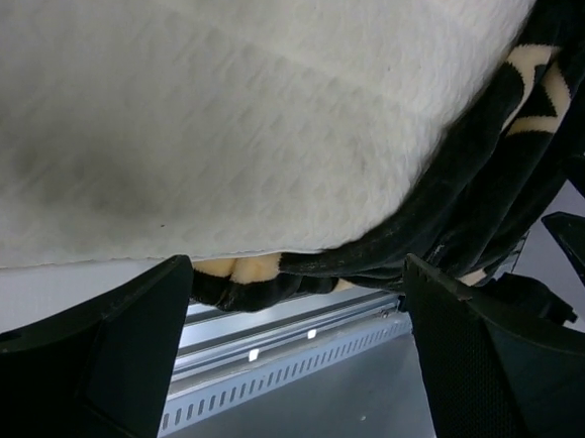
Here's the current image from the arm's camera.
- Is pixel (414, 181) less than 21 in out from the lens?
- yes
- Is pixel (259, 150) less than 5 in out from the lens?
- no
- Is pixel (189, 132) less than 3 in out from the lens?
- no
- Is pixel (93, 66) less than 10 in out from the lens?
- yes
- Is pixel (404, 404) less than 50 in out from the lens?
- yes
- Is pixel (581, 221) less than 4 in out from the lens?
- no
